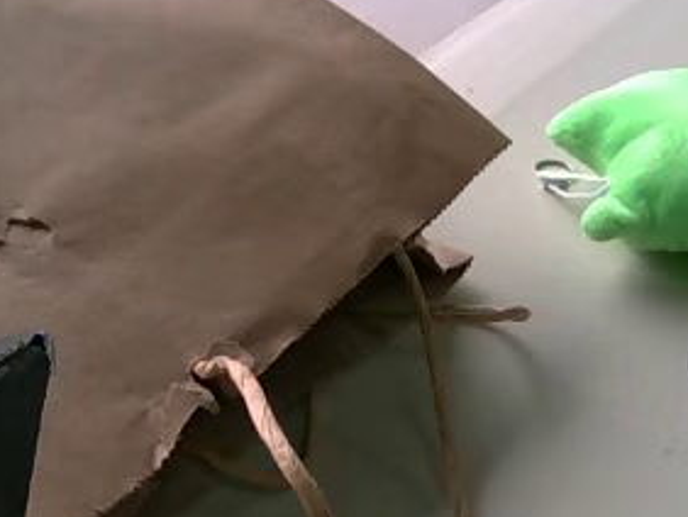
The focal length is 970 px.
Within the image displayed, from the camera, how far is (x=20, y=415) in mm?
92

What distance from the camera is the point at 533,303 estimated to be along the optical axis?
32.8cm

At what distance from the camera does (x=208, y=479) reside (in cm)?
26.1

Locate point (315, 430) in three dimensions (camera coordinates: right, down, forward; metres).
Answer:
(-0.009, 0.051, 0.279)

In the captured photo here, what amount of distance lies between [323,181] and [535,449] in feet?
0.324

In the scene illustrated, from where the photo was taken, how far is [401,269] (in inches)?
13.39

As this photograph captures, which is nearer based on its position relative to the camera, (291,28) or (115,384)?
(115,384)

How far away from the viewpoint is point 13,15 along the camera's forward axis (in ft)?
0.979

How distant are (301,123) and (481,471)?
11.7cm

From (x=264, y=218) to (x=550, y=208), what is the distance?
14.6 cm

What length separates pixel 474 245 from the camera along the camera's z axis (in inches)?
14.07

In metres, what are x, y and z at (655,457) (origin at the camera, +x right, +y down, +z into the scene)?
(0.086, 0.056, 0.270)

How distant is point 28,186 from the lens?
0.853 feet

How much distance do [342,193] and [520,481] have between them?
9.7 cm

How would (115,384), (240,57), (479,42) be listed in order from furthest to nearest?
(479,42)
(240,57)
(115,384)

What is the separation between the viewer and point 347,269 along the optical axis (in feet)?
0.890

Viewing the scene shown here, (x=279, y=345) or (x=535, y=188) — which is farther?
(x=535, y=188)

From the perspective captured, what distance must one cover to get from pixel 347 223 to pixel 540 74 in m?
0.240

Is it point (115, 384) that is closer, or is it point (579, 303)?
point (115, 384)

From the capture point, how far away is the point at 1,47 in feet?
0.950

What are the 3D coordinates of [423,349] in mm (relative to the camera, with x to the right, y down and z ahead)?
(25, 30, 309)

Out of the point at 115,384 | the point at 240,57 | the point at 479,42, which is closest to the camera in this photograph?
the point at 115,384

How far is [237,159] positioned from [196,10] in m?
0.067
